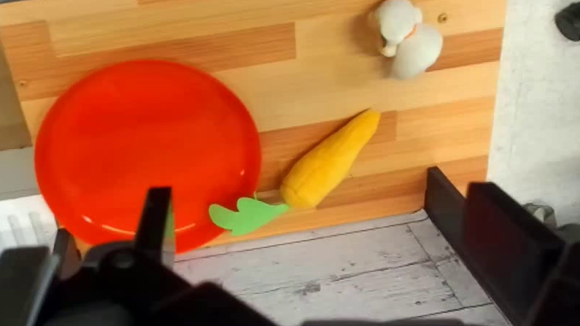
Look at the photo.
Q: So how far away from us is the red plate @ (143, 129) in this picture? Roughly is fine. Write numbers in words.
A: Forty-four centimetres.
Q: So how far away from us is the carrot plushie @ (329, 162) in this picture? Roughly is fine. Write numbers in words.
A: Forty-six centimetres.
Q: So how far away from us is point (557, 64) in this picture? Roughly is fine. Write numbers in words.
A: One hundred sixteen centimetres.
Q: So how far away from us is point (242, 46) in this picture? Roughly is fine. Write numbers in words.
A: Forty-two centimetres.
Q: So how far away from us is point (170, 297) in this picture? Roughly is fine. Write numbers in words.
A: Ten centimetres.
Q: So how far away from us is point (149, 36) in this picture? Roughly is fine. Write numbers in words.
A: Forty centimetres.
